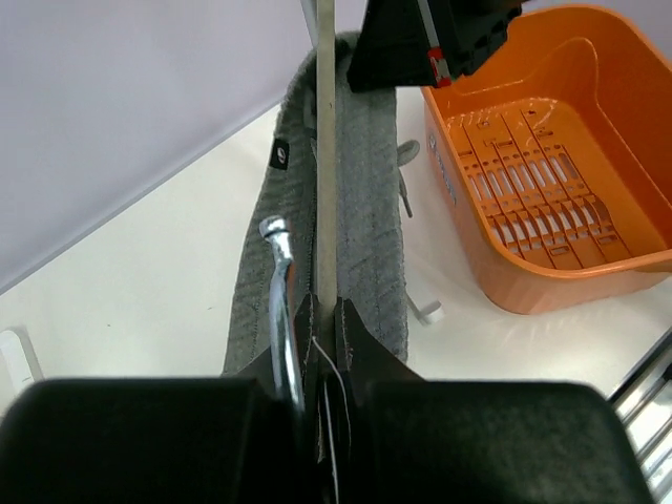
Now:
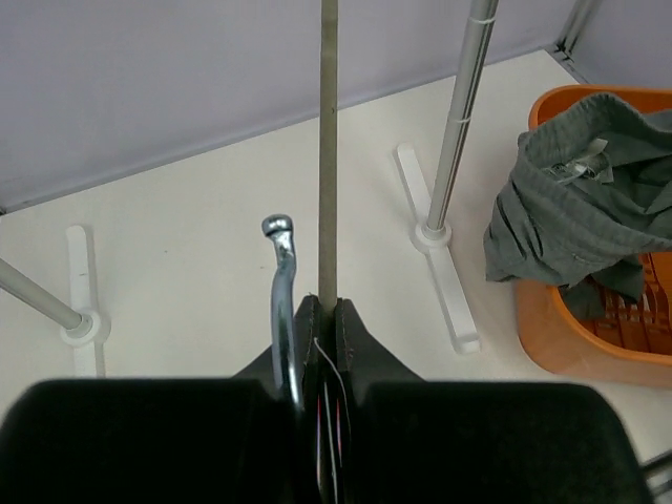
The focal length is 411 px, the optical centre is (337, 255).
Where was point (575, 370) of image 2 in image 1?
[541, 304]
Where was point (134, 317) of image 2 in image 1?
hidden
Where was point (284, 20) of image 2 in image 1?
[151, 54]
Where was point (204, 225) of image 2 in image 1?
[140, 283]
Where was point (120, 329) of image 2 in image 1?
hidden
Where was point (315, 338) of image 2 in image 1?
on the gripper
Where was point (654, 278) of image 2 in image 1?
[587, 190]
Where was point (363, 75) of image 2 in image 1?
[255, 84]
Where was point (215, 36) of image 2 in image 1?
[86, 91]
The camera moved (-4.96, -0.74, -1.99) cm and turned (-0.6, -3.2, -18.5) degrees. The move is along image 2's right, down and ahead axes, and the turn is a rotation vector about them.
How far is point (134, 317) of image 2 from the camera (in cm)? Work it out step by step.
In image 1: hidden, so can't triangulate
Estimated depth ~ 59.5 cm
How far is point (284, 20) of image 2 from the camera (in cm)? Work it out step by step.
In image 1: (151, 54)
Lens distortion: small
Corrected for the turn = (151, 54) rotated by (0.6, 3.2, 18.5) degrees = (249, 8)
Shift in x = 249 - 284 = -35 px
Pixels from centre = 249 - 337 = -88 px
Depth = (focal length * move right - pixels from centre * move ahead) / shift = (411 * (-4.96) - (-88) * (-1.99)) / (-35) = (-2038.56 - 175.12) / (-35) = -2213.68 / (-35) = 63.2 cm
